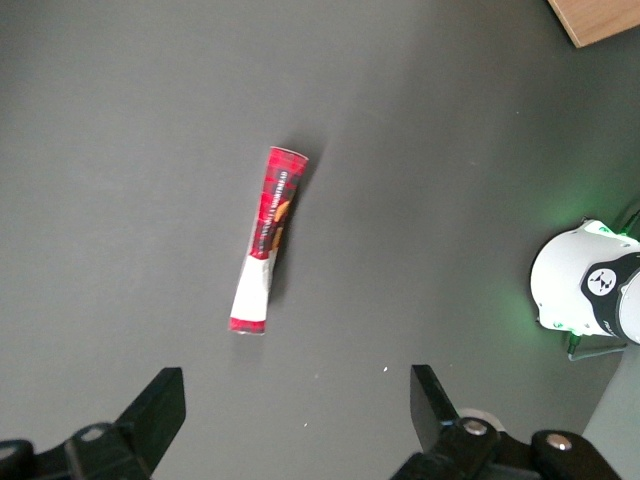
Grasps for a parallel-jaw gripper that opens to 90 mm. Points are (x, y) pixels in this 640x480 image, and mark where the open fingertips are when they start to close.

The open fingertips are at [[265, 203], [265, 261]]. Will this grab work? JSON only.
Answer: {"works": false, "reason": "too_narrow"}

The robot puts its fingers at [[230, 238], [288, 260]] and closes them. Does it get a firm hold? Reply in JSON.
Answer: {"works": true}

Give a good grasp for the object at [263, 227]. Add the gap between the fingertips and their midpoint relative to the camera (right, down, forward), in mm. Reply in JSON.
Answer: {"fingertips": [[242, 238], [281, 246]], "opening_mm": 46, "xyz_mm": [-70, -3, 450]}

